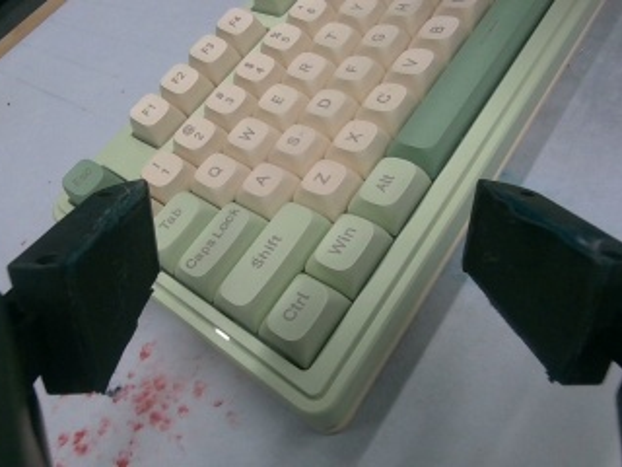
Q1. How far away does pixel <504, 67> sit from the point where this was shot?
A1. 15.0 cm

Q2. Tell me how far into the scene pixel <292, 28> sits, measured from the camera.
A2. 17.5 cm

Q3. What's the length of the vector from pixel <257, 423> to pixel <414, 104>?
A3. 11.7 cm

Q4. What is the distance between the camera and pixel <230, 337>?
A4. 12.3 cm

